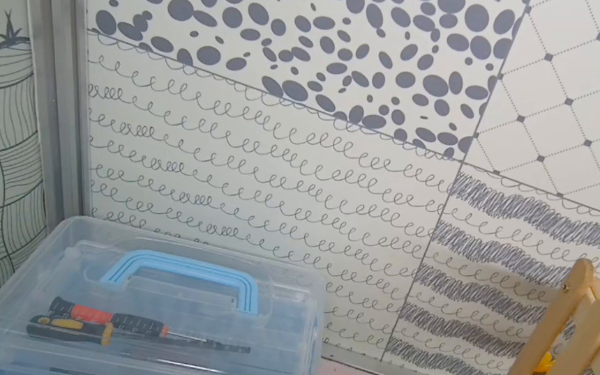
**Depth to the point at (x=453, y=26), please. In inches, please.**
15.8 inches

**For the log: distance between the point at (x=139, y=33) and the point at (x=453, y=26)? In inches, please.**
11.5 inches

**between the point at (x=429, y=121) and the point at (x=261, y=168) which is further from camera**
the point at (x=261, y=168)

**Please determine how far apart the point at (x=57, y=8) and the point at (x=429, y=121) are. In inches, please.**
13.5 inches

